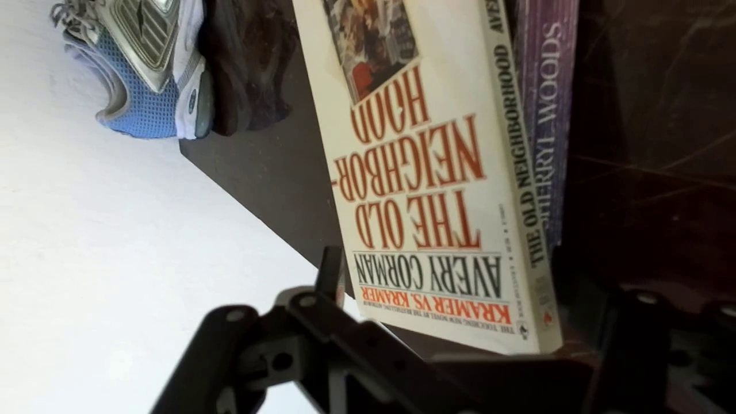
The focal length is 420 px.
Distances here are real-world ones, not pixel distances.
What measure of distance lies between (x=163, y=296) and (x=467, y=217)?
0.730m

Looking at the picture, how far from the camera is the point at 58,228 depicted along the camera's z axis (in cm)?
61.2

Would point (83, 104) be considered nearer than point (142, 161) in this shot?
Yes

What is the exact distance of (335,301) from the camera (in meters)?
0.125

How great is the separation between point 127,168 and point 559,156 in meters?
0.658

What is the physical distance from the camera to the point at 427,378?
8.0 centimetres

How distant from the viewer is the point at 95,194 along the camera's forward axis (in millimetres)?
626

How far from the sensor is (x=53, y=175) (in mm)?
587

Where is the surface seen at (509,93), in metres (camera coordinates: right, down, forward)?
(0.044, -0.037, 0.132)

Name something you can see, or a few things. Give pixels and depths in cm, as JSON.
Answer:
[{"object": "top book", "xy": [414, 172], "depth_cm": 16.3}, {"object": "blue-grey sneaker", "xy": [146, 74], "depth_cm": 42.3}]

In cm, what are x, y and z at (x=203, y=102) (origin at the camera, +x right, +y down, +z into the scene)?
(-18.2, -11.7, 45.9)

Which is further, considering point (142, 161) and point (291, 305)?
point (142, 161)

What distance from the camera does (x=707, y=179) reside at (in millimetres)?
134

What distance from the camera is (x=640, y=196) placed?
0.149 metres

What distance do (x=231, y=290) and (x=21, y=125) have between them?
1.371 feet

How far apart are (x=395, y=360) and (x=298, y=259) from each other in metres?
0.813

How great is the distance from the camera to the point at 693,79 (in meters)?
0.131

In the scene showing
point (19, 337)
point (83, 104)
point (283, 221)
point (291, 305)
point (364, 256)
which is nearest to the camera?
point (291, 305)
